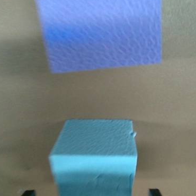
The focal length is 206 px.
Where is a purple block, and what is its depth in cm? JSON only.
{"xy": [102, 29], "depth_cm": 15.5}
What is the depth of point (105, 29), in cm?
15.5
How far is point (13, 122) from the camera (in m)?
0.20
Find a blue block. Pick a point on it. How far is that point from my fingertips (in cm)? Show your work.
Where the fingertips would meet: at (92, 195), depth ~ 16.4 cm
Blue block: at (94, 168), depth ~ 14.6 cm
Ahead = object depth - fingertip depth = 14.6 - 16.4 = -1.8 cm
Right of the fingertips ~ 0.3 cm
Down from the fingertips ~ -2.6 cm
Straight-line distance = sqrt(ahead**2 + right**2 + down**2) = sqrt((-1.8)**2 + 0.3**2 + (-2.6)**2) = 3.2 cm
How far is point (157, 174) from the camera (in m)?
0.22
